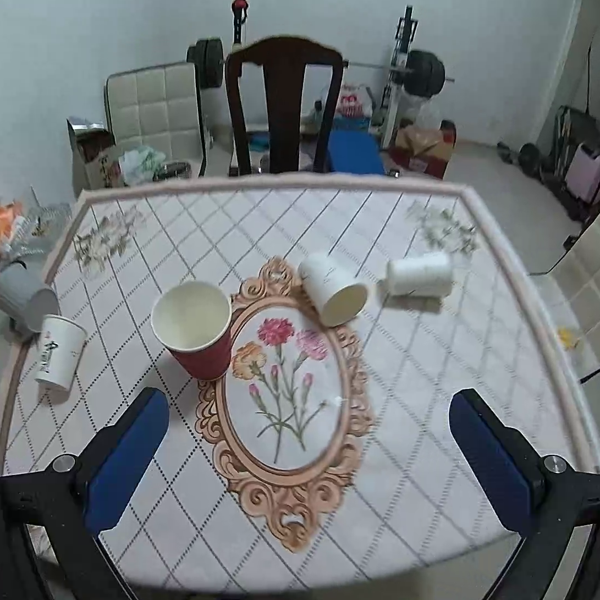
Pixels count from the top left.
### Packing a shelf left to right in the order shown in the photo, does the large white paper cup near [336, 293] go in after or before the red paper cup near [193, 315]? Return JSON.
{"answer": "after"}

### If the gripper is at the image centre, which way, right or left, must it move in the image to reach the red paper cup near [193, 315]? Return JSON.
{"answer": "left"}

